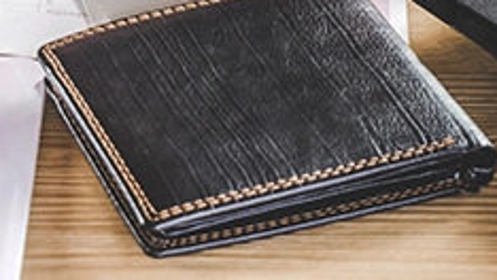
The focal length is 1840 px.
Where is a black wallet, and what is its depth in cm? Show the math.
Position in the image: (262, 117)
Edges: (54, 100), (483, 134)
Size in pixels = sqrt((483 - 54)^2 + (134 - 100)^2) = 430 px
Actual size ≈ 12.8 cm
Depth = focal length * actual size / size in pixels = 1840 * 12.8 / 430 = 54.8 cm
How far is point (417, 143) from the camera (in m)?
0.54
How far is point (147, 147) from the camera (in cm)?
53.8
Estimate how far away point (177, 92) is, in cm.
55.5
